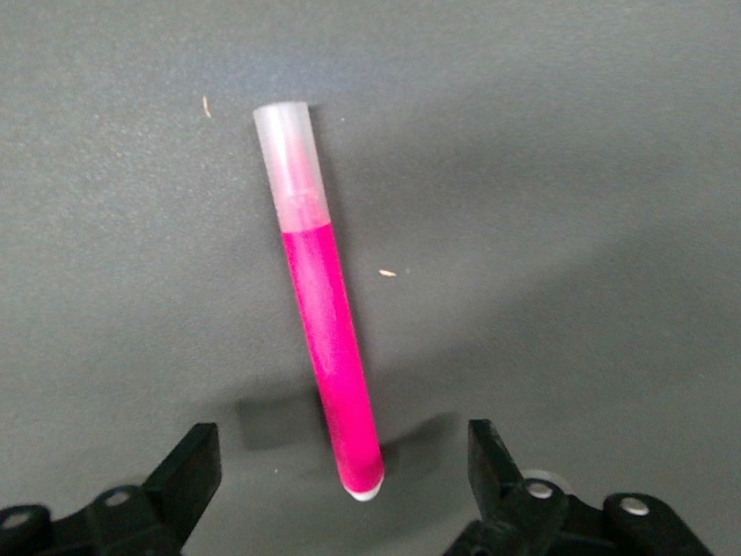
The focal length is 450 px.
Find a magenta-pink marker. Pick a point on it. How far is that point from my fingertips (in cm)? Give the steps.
Where the fingertips would meet: at (345, 452), depth ≈ 16.4 cm
Magenta-pink marker: at (327, 349), depth ≈ 14.6 cm
Ahead = object depth - fingertip depth = 14.6 - 16.4 = -1.8 cm
Right of the fingertips ≈ -0.5 cm
Down from the fingertips ≈ -4.1 cm
Distance = √(ahead² + right² + down²) = √((-1.8)² + (-0.5)² + (-4.1)²) = 4.5 cm
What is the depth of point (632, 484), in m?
0.179
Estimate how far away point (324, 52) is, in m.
0.133
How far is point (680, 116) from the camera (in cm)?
14.2
